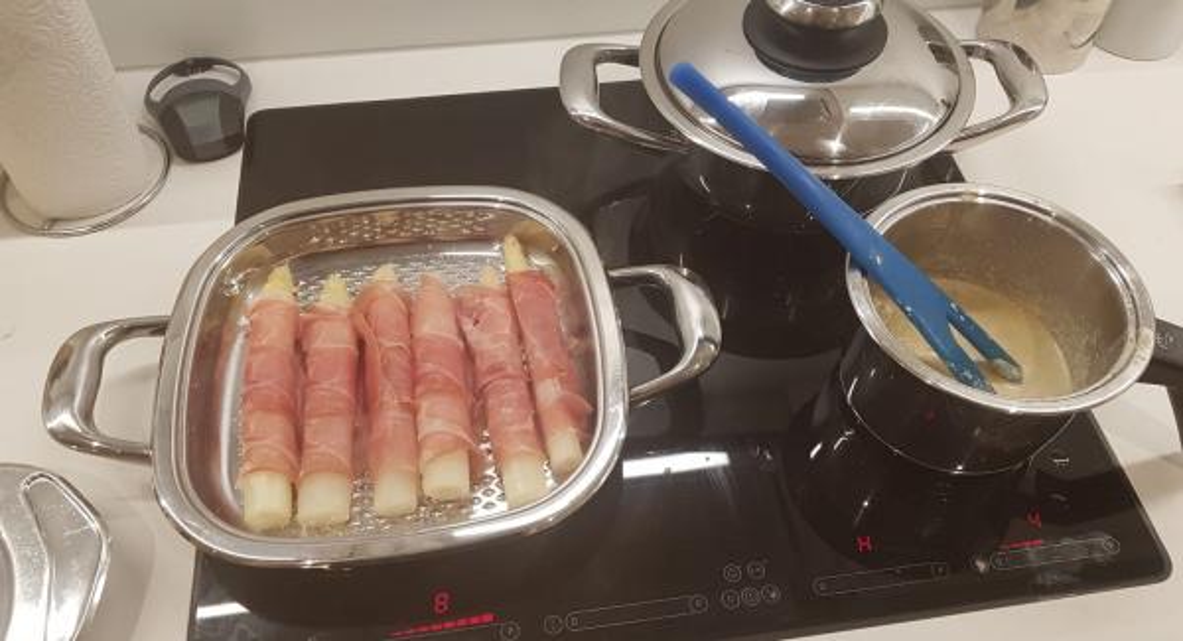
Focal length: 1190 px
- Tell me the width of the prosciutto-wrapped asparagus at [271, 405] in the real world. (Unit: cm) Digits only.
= 3.1
